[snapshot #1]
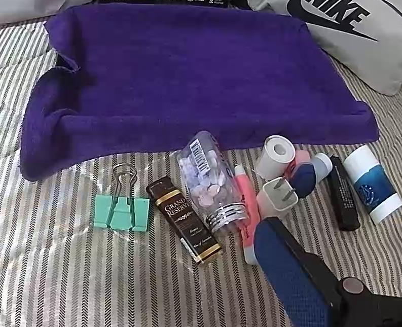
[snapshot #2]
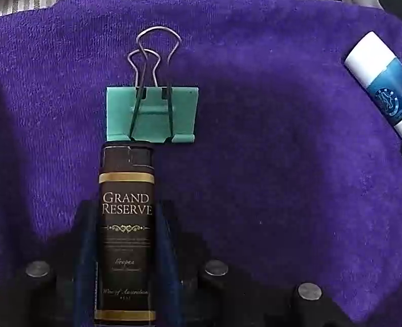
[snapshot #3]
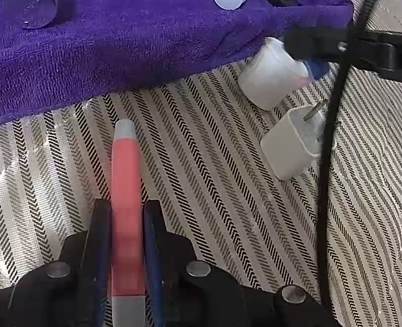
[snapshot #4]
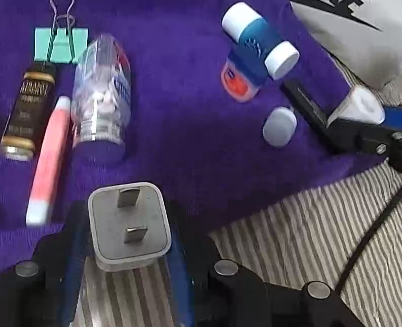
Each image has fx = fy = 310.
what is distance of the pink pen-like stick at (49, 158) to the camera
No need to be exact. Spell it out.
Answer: Sixteen centimetres.
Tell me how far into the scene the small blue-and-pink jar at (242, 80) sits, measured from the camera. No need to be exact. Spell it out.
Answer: Twenty-three centimetres.
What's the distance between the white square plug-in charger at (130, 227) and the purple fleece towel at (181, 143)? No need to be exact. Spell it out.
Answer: Twelve centimetres.
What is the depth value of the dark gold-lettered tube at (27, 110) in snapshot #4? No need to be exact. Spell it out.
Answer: Seventeen centimetres.
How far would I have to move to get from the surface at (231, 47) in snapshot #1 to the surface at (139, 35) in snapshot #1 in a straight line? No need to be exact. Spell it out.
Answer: Twelve centimetres.
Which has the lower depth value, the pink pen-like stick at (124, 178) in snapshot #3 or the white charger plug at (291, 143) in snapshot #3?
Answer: The pink pen-like stick.
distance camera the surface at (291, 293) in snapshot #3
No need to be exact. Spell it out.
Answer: Eight centimetres.
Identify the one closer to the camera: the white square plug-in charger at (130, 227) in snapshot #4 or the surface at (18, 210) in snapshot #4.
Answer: The white square plug-in charger at (130, 227) in snapshot #4.
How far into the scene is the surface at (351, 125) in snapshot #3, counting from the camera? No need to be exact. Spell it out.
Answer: Twenty centimetres.
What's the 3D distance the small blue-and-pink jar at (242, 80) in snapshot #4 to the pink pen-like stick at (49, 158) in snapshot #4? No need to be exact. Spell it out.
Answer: Fifteen centimetres.
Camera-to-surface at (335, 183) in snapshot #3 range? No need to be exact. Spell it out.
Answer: Seventeen centimetres.
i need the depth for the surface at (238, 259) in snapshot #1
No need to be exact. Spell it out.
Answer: Twenty-four centimetres.
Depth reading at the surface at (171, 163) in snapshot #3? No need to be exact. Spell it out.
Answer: Fourteen centimetres.
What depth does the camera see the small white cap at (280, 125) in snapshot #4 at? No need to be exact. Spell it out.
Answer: Twenty-three centimetres.
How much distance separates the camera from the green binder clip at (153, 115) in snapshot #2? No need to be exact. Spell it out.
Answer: Thirteen centimetres.
